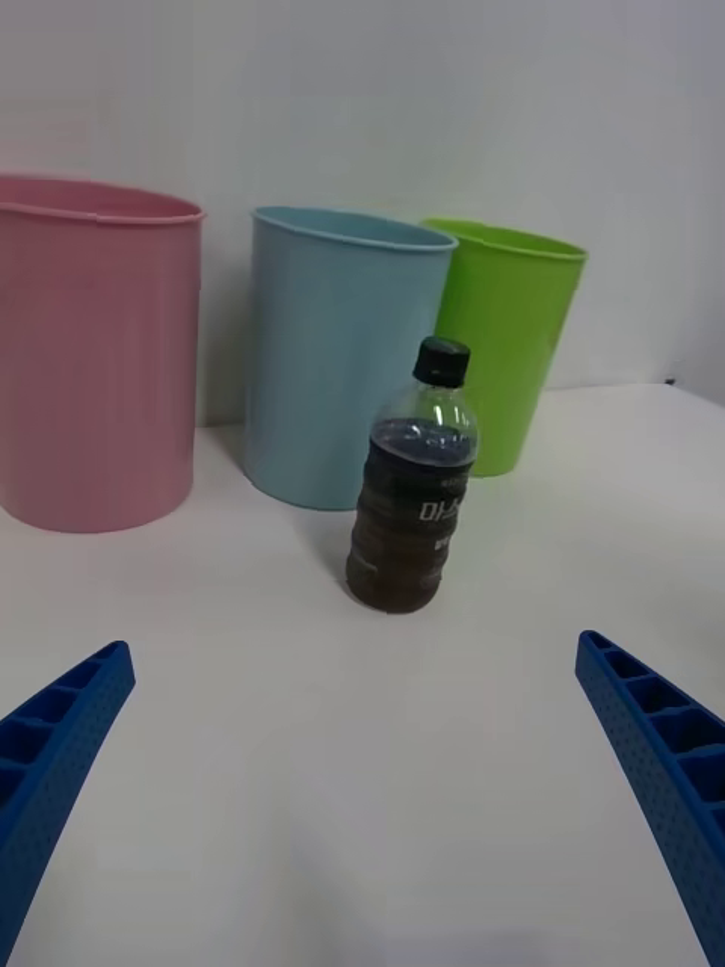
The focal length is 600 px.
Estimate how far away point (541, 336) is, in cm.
53.9
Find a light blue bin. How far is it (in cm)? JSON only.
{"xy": [333, 321], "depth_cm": 42.9}
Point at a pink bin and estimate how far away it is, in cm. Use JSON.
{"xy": [98, 318], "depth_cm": 36.3}
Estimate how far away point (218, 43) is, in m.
0.455
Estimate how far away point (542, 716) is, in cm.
34.4
